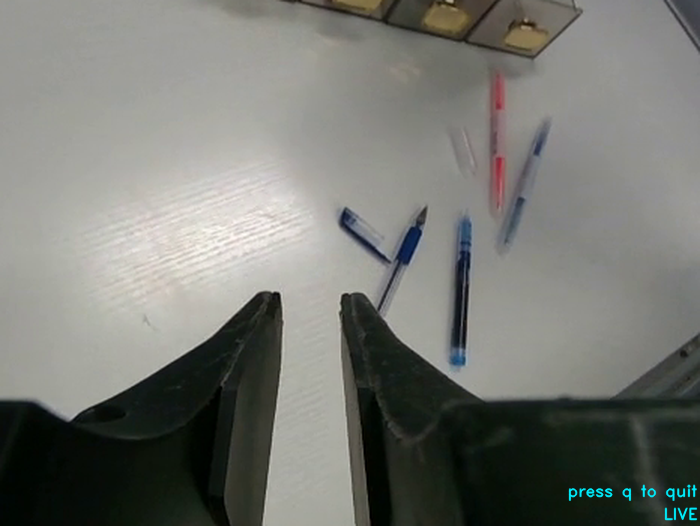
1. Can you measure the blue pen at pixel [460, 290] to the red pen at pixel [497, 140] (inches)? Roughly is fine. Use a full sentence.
The straight-line distance between the blue pen at pixel [460, 290] and the red pen at pixel [497, 140] is 6 inches.
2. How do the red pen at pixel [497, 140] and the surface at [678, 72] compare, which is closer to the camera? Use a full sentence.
The nearer to the camera, of the red pen at pixel [497, 140] and the surface at [678, 72], is the red pen at pixel [497, 140].
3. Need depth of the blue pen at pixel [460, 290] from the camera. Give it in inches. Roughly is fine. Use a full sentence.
The camera sees the blue pen at pixel [460, 290] at a depth of 17 inches.
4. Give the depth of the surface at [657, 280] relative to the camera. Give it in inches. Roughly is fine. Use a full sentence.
The distance between the lens and the surface at [657, 280] is 20 inches.
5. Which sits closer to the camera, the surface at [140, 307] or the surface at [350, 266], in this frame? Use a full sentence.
In the depth comparison of the surface at [140, 307] and the surface at [350, 266], the closer one is the surface at [140, 307].
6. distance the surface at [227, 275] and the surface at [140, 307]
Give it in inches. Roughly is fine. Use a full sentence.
The surface at [227, 275] and the surface at [140, 307] sit about 2 inches from each other.
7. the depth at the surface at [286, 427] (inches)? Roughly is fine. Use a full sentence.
The z-distance from the camera to the surface at [286, 427] is 14 inches.
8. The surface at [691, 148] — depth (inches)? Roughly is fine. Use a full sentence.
The range from the camera to the surface at [691, 148] is 24 inches.
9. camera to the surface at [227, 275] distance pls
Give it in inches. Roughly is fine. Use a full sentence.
From the lens, the surface at [227, 275] is about 15 inches away.
